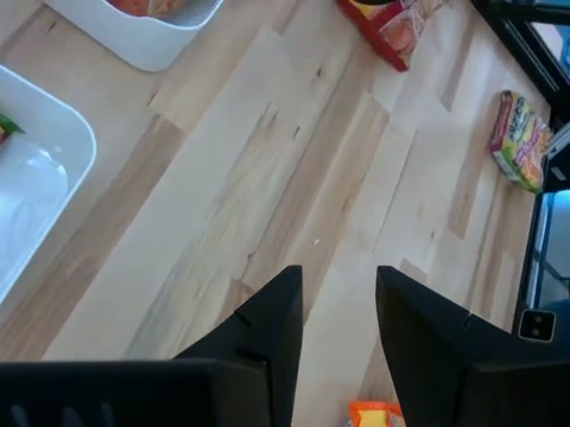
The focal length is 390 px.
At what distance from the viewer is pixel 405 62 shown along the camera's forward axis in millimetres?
452

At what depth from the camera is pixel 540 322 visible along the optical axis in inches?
19.41

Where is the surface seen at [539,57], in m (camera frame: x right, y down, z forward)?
(0.449, -0.275, 0.652)

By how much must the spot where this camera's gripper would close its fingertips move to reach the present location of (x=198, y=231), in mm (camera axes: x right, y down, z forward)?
(-85, -5, 208)

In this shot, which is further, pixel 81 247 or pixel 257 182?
pixel 257 182

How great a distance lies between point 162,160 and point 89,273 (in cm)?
9.9

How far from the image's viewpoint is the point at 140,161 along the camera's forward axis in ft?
0.992

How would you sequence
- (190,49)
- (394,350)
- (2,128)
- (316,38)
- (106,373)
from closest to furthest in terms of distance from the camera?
(106,373)
(394,350)
(2,128)
(190,49)
(316,38)

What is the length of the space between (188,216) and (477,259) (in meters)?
0.391

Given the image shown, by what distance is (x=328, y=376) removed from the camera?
357 millimetres

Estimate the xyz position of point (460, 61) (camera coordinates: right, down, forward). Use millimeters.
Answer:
(257, -224, 551)

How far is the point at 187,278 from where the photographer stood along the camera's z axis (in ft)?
1.004

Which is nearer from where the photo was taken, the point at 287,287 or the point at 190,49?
the point at 287,287

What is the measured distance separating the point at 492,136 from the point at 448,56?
13.7cm

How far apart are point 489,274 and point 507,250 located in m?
0.061

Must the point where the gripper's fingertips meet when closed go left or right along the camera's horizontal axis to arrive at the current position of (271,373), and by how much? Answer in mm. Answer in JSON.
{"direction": "left", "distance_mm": 18}

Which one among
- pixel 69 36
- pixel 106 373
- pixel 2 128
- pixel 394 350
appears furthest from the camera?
pixel 69 36

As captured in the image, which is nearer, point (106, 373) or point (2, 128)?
point (106, 373)

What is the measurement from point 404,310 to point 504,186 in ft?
1.879

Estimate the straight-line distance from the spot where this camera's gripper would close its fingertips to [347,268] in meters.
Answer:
0.285

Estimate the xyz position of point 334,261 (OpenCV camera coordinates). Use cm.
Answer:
(4.9, 4.8, 38.1)

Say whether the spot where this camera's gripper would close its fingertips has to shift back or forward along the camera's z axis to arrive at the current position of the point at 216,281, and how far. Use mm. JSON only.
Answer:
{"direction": "forward", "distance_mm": 209}

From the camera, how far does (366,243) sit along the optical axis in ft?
1.331

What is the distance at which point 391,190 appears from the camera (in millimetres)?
437

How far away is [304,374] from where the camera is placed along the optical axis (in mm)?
345

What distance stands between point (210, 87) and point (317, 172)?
12.9cm

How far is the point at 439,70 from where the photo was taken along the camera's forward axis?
0.521 metres
